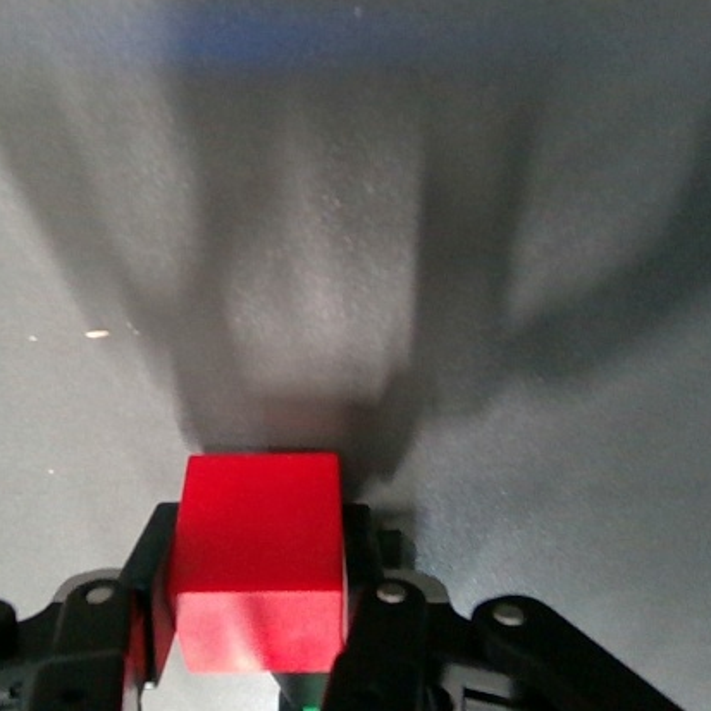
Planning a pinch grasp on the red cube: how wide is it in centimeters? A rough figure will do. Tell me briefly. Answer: Somewhere near 3 cm.
